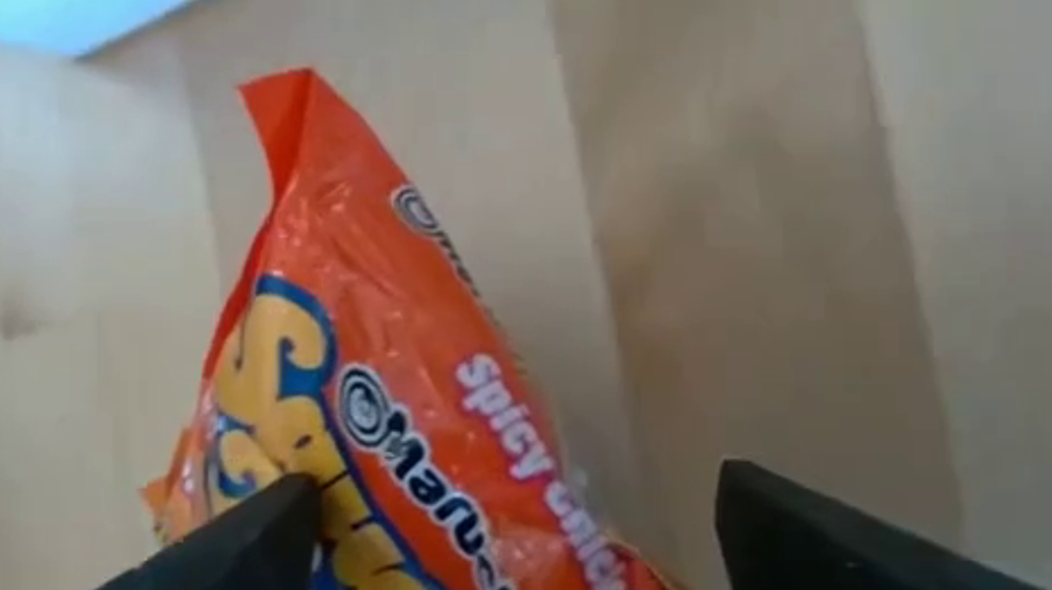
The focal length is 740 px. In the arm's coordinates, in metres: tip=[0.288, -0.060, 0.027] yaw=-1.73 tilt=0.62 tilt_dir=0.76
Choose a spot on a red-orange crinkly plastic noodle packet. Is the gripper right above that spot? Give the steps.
Red-orange crinkly plastic noodle packet: pixel (460, 545)
Going straight down, the gripper lands at: (503, 508)
Error right in the image ≈ 0.002 m
Error up in the image ≈ -0.002 m
Image right, in the arm's axes = (cos(yaw), sin(yaw)) = (cos(-1.73), sin(-1.73)) = (-0.159, -0.987)
Image up, in the arm's axes = (-sin(yaw), cos(yaw)) = (0.987, -0.159)
Move = error right × image right + error up × image up = 0.002 × (-0.159, -0.987) + (-0.002) × (0.987, -0.159) = (-0.002, -0.002) m
Goal = tip + move = (0.288, -0.060) + (-0.002, -0.002) = (0.286, -0.062) m
Length of the move = √((-0.002)² + (-0.002)²) = 0.003 m
Lined up (within 0.02 m)? 0.003 < 0.02, so yes
